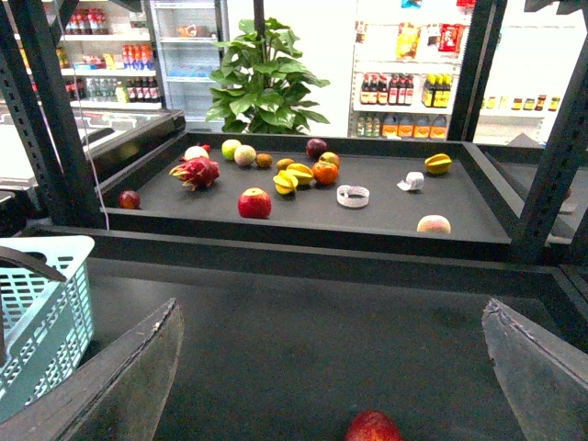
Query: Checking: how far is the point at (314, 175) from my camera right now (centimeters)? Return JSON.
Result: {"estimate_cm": 119.0}
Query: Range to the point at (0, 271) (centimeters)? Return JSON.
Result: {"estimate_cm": 55.5}
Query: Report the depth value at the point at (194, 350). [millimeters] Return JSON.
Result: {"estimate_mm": 629}
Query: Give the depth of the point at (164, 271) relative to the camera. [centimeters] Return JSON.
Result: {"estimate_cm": 81.6}
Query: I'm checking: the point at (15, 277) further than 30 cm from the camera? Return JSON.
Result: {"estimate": true}
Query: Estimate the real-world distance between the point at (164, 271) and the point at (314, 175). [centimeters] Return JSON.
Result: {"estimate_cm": 58.1}
